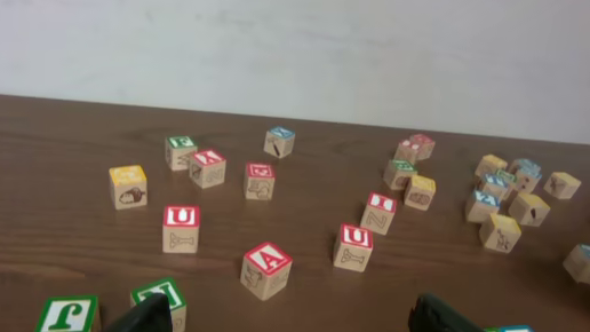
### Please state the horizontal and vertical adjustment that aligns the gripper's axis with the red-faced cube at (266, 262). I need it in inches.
left 0.7 in, down 4.6 in

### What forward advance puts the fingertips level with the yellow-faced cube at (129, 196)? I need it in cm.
24.9 cm

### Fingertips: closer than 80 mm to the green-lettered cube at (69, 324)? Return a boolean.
false

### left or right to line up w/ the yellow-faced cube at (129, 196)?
left

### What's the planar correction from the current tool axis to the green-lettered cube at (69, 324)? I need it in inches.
left 5.2 in, down 4.1 in

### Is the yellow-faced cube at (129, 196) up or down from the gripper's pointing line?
down

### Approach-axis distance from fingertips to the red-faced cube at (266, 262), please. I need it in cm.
16.9 cm

